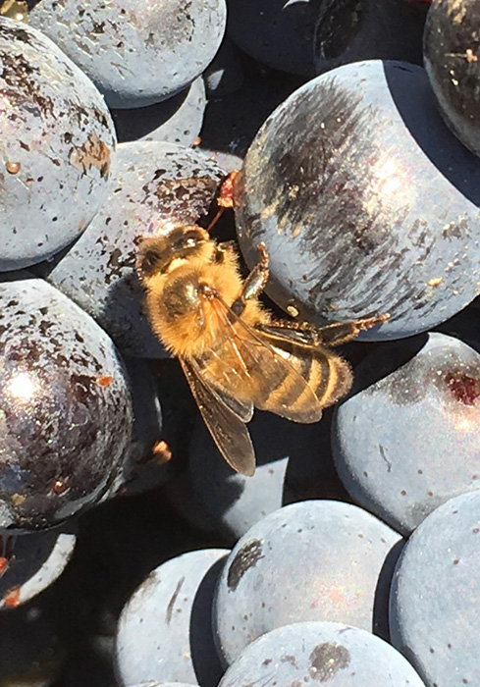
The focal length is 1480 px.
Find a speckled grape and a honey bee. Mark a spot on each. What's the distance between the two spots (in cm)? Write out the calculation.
Speckled grape: pixel (117, 230), depth ≈ 8.0 cm
Honey bee: pixel (237, 339), depth ≈ 7.6 cm
Difference in the image plane ≈ 0.9 cm
Depth difference = 8.0 − 7.6 = 0.4 cm
Total distance = √(difference in the image plane² + depth difference²) = √(0.9² + 0.4²) = 1.0 cm
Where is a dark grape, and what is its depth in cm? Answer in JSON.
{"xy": [304, 573], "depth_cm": 7.9}
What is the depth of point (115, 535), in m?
0.10
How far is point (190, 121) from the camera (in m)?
0.09
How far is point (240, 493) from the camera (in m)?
0.09
